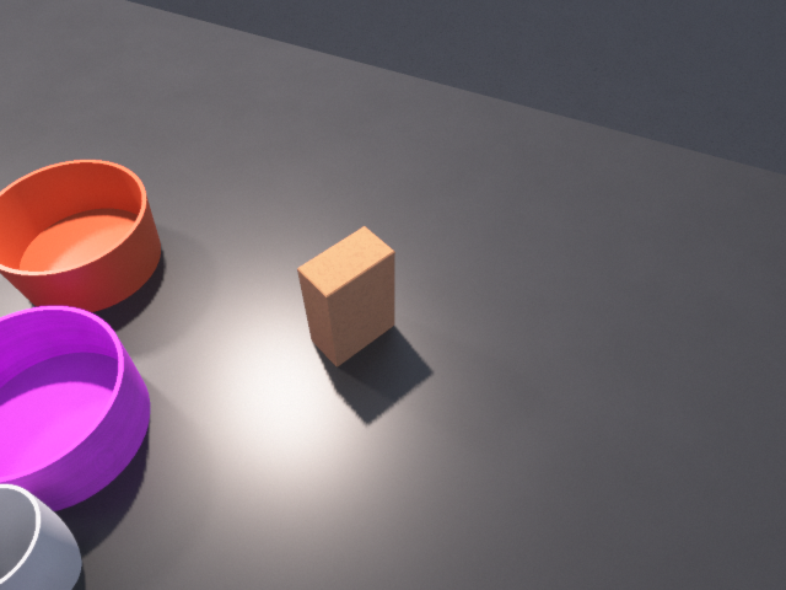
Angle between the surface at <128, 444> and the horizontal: 88°
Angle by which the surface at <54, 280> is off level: 85°
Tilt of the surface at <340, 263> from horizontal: 0°
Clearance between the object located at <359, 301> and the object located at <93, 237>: 0.143 metres
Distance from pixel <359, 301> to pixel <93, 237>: 0.255 metres
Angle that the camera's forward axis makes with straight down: 38°
